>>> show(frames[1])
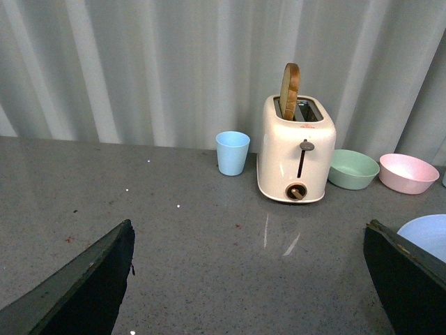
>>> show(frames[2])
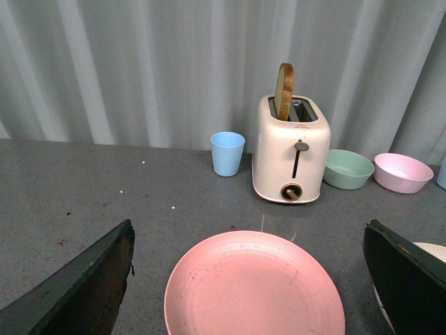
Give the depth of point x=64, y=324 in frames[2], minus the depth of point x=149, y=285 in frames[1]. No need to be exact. -34 cm
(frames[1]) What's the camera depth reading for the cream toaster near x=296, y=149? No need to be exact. Around 49 cm
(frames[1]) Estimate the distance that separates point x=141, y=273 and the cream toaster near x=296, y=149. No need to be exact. Around 33 cm
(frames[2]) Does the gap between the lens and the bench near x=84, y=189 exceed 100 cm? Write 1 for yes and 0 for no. 0
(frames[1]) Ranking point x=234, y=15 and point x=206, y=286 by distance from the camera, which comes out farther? Point x=234, y=15
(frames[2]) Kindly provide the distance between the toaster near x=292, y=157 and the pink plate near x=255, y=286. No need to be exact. Around 23 cm
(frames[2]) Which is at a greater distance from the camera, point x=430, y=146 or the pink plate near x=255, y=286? Point x=430, y=146
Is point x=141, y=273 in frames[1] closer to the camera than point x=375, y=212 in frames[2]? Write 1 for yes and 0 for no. 1
